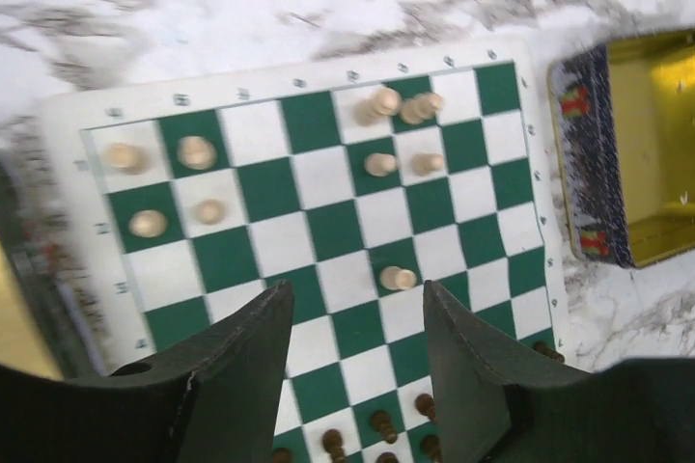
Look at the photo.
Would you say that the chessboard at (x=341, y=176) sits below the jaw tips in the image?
No.

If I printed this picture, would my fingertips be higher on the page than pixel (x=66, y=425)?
Yes.

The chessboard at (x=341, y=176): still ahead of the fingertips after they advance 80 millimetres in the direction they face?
yes

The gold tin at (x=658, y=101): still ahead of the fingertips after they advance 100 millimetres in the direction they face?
yes

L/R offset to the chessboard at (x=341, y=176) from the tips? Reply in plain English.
Estimate: 17 millimetres left.

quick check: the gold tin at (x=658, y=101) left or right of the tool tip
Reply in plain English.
Should be right.

